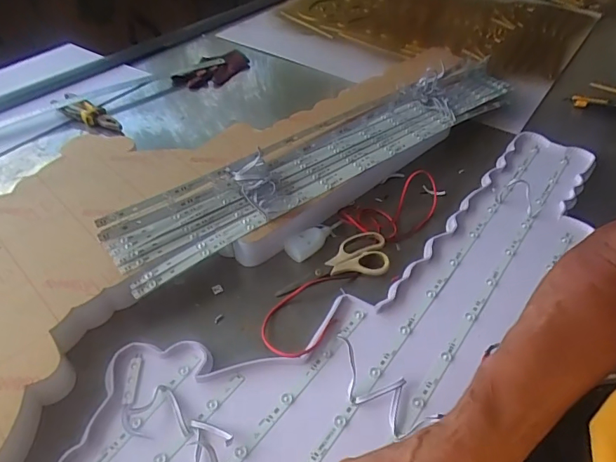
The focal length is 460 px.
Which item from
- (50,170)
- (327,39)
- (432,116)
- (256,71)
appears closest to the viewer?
(50,170)

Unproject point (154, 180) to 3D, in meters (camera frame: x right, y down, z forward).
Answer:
(-0.265, -0.087, 0.788)

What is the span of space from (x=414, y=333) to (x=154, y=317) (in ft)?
1.174

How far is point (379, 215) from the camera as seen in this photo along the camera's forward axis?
78.3 centimetres

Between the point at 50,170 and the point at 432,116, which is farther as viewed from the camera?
the point at 432,116

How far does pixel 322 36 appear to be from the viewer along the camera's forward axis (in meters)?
1.421

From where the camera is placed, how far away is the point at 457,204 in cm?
82.9

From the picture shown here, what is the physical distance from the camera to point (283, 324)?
635 millimetres

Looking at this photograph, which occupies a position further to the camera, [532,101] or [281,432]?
[532,101]

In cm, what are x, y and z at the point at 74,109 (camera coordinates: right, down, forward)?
(-51.3, -26.6, 100.2)

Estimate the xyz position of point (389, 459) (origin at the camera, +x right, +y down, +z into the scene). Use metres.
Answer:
(0.049, 0.138, 0.275)

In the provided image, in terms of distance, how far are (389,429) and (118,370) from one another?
33.5 cm

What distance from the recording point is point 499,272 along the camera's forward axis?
0.695 meters

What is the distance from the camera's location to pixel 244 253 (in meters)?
0.696

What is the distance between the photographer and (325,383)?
0.562 m

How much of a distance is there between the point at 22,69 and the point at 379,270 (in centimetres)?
101.9

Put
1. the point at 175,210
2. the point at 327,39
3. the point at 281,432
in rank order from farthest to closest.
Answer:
the point at 327,39
the point at 175,210
the point at 281,432

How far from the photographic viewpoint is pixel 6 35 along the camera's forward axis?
1.479m

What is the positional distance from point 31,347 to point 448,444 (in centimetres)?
48.4

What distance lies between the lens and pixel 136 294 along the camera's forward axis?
0.613 m

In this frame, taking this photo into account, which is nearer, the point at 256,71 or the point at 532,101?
the point at 532,101

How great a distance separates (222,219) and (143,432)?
0.316 meters

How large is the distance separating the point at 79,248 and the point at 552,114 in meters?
1.042
